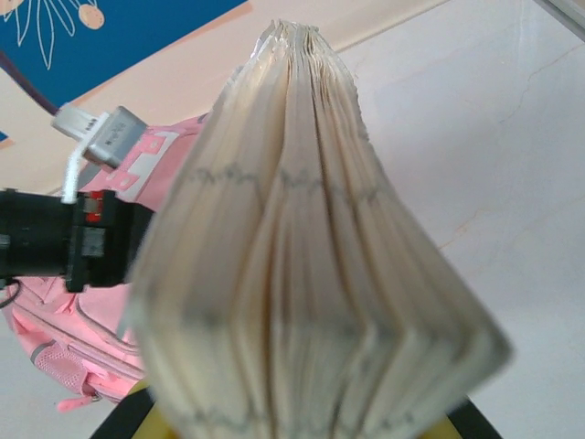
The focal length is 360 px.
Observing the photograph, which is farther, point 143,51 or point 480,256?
point 143,51

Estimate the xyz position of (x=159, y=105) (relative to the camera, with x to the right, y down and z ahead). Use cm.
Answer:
(-25.1, -21.8, 68.3)

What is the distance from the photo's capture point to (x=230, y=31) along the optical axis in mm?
585

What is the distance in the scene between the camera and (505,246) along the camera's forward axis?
318mm

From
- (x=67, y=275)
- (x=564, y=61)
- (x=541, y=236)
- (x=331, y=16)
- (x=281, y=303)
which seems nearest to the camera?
(x=281, y=303)

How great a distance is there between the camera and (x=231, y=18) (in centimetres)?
56.9

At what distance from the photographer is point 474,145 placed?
0.384 m

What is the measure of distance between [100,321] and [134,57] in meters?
0.476

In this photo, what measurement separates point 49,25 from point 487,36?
63.8 cm

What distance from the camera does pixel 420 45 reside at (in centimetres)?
50.7

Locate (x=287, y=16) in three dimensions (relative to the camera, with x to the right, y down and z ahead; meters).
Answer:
(-0.005, -0.327, 0.573)

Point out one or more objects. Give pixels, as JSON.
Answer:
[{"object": "bag", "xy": [56, 347]}]

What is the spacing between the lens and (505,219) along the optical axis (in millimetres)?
330

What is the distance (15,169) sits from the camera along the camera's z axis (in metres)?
0.767

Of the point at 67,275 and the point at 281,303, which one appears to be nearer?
the point at 281,303

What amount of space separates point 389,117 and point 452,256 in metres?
0.209

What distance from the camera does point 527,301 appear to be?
0.947 feet

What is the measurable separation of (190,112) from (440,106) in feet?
1.540
